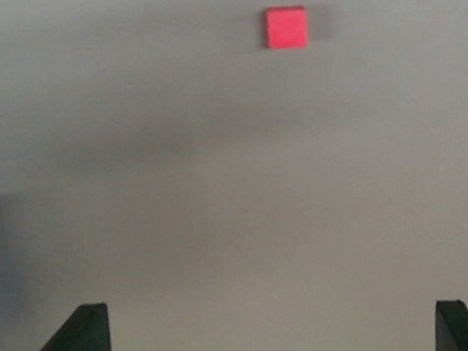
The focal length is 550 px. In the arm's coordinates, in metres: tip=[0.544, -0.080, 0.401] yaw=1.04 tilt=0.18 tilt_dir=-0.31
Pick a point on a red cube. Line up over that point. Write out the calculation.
Red cube: at (286, 22)
Going straight down, the gripper lands at: (278, 51)
Offset right in the picture ≈ 0.009 m
Offset up in the picture ≈ 0.033 m
Picture right, in the arm's axes = (cos(yaw), sin(yaw)) = (cos(1.04), sin(1.04)) = (0.506, 0.862)
Picture up, in the arm's axes = (-sin(yaw), cos(yaw)) = (-0.862, 0.506)
Move = offset right · picture right + offset up · picture up = 0.009 · (0.506, 0.862) + 0.033 · (-0.862, 0.506) = (-0.024, 0.024) m
New position = tip + move = (0.544, -0.080) + (-0.024, 0.024) = (0.520, -0.056) m
Length of the move = √((-0.024)² + 0.024²) = 0.034 m
Lined up already (within 0.02 m)? 0.034 ≥ 0.02, so no
